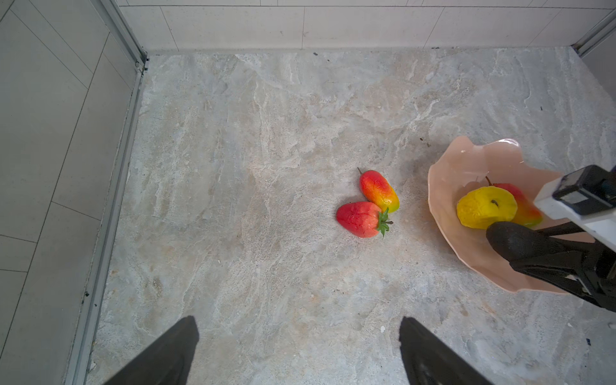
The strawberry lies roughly 27.2 cm from the fingertips.
